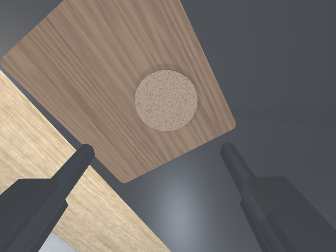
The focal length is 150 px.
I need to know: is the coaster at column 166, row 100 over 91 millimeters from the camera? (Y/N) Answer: Y
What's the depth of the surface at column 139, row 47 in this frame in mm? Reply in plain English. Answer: Roughly 198 millimeters from the viewpoint.
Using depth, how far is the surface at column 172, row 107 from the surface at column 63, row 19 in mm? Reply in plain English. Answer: Around 175 millimeters, point to point.
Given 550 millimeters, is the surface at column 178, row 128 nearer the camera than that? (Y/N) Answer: Y
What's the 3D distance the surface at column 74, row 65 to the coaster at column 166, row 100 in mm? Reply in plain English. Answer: 135 millimeters
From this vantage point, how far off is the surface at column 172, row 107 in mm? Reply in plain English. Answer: 230 millimeters or so.
